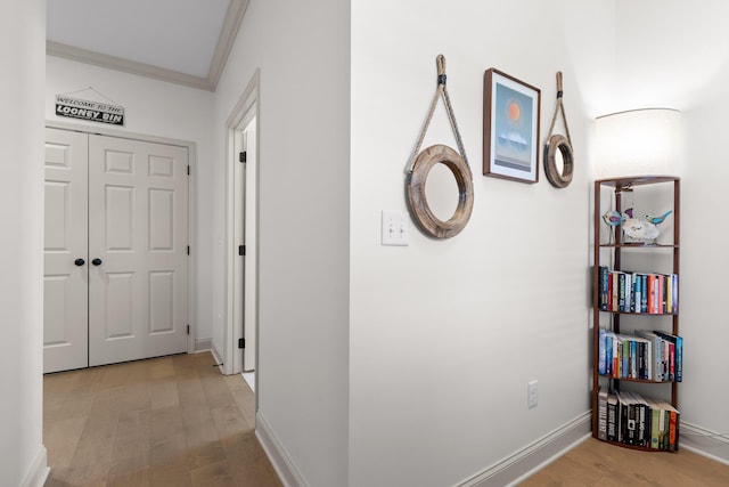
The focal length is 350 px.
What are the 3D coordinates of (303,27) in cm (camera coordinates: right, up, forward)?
(-25, 89, 146)

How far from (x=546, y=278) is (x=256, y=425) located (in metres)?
1.76

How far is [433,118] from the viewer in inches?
51.2

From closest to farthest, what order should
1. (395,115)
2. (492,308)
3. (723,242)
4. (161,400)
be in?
(395,115) < (492,308) < (723,242) < (161,400)

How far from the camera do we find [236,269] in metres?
2.84

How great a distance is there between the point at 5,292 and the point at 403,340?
1.41 metres

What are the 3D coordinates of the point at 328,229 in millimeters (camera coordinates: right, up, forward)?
(-126, 48, 1240)

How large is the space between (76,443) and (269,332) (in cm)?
119

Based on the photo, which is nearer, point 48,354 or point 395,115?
point 395,115

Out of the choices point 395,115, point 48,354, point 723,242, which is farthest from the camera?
point 48,354

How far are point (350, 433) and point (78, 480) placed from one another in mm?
1408

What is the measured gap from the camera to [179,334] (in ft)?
11.0

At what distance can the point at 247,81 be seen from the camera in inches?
91.0

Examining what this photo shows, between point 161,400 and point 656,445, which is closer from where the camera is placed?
point 656,445

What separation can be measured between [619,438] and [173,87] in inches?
168

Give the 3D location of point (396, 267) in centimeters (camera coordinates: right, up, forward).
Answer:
(11, -8, 121)

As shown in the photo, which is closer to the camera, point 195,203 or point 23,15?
point 23,15

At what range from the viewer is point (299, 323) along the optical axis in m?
1.50

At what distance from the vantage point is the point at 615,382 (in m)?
2.07

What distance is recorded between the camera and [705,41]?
1855 mm

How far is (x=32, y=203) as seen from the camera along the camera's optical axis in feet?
4.75

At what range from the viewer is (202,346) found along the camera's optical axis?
3447mm

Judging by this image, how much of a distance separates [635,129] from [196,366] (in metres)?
3.50
